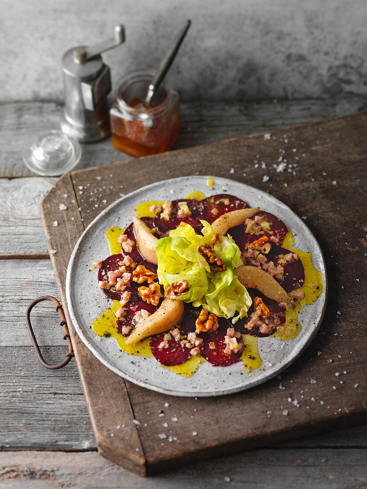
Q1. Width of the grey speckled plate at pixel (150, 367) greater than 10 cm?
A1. Yes.

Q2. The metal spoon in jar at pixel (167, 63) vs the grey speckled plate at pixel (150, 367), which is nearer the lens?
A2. The grey speckled plate.

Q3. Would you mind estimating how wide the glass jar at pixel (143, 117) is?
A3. 8.5 cm.

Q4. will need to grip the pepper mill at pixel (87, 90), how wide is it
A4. 5.5 cm.

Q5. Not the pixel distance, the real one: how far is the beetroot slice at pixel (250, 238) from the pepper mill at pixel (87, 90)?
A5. 27.4 cm.

